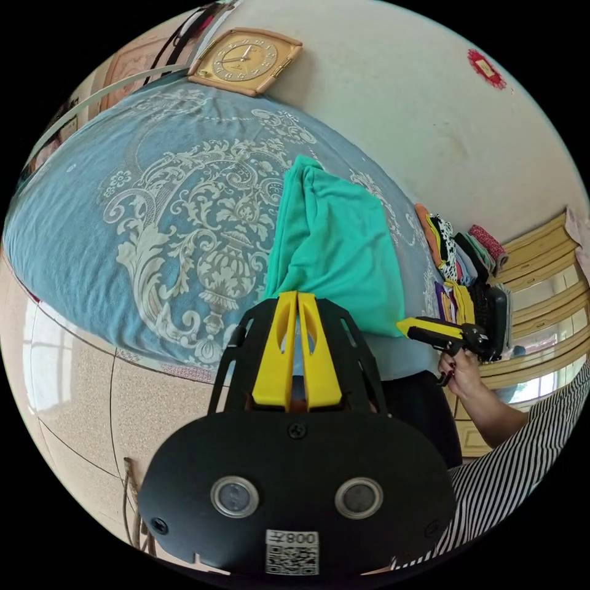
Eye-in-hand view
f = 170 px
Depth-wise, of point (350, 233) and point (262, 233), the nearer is point (262, 233).
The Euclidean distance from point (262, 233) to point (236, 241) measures 4.6 cm.
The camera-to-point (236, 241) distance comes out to 23.0 cm.
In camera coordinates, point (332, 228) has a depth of 32.4 cm.
